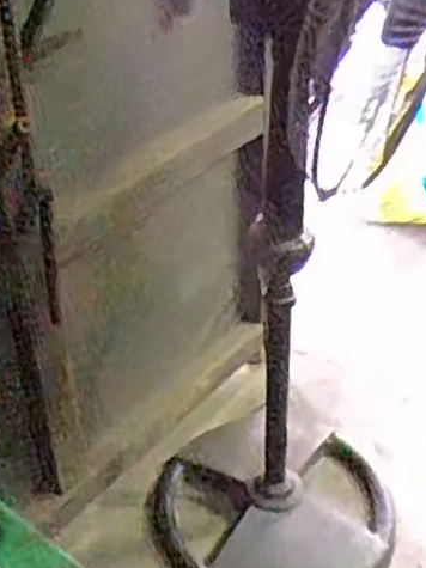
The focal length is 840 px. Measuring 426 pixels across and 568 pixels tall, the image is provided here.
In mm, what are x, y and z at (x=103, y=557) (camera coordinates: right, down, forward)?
(-190, 474, 1456)

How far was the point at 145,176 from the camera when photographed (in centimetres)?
132.6

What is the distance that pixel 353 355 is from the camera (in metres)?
1.93

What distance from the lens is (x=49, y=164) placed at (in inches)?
44.26

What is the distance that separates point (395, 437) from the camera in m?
1.69

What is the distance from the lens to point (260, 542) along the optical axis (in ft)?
4.86

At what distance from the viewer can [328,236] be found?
2.01m

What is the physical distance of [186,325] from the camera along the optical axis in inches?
66.57

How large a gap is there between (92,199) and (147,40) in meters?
0.29

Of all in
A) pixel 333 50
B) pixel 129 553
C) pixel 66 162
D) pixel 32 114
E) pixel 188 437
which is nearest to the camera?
pixel 333 50

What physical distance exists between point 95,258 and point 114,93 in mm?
367

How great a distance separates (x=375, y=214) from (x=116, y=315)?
2.907 feet

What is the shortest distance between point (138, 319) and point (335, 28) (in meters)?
0.84

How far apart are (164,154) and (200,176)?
0.16 metres

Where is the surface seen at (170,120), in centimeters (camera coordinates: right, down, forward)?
(-6.4, -24.6, 126.0)

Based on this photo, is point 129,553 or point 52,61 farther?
point 129,553

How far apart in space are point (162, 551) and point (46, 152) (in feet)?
2.41

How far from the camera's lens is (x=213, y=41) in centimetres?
126.9

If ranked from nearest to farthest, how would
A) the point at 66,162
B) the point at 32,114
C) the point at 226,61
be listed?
the point at 32,114 < the point at 66,162 < the point at 226,61

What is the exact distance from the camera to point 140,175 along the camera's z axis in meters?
1.32

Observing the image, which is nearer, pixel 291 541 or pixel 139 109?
pixel 139 109

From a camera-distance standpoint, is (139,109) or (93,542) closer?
(139,109)

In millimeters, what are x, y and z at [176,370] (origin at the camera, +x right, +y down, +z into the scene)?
(-74, 174, 1711)
